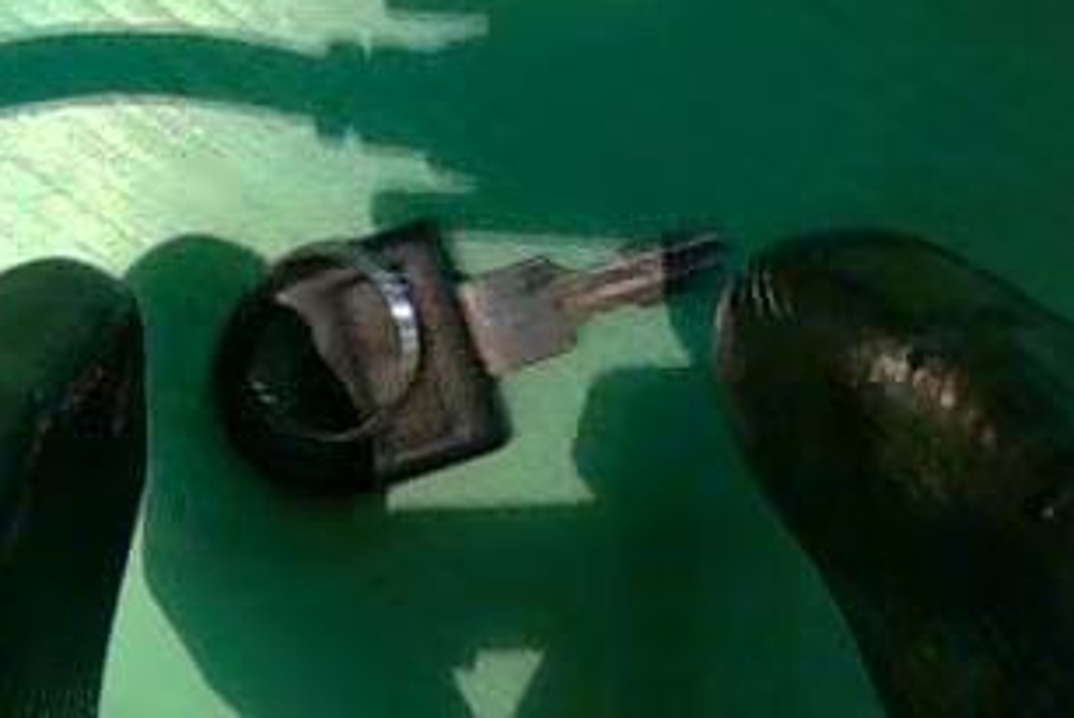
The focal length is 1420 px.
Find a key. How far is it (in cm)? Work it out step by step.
Pixel: (365, 355)
Endpoints: (219, 399), (679, 291)
Size in pixels = sqrt((679 - 219)^2 + (399 - 291)^2) = 473 px
Physical size: about 4.0 cm
Depth = focal length * physical size / size in pixels = 1420 * 4.0 / 473 = 12.0 cm
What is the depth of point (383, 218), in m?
0.118
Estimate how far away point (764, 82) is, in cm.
11.8
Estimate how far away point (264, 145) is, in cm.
12.1
